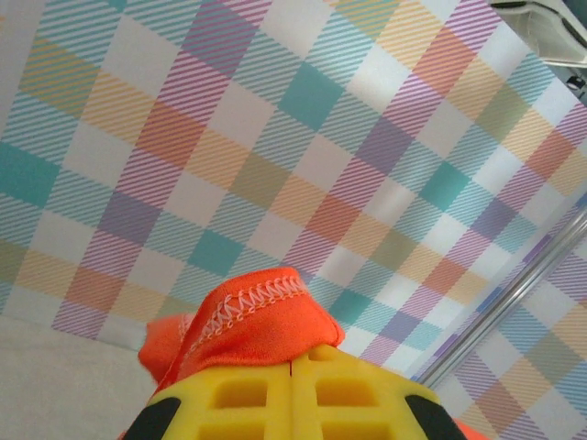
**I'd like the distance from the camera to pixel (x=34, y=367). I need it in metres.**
Close to 0.641 metres.

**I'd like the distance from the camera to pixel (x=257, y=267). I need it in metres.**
Close to 0.766 metres.

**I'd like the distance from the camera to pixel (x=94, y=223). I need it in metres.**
Close to 0.656 metres.

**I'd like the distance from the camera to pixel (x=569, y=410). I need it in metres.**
Close to 0.760 metres.

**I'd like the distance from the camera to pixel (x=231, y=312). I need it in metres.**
Close to 0.082 metres.

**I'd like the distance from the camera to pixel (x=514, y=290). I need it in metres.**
Close to 0.916 metres.

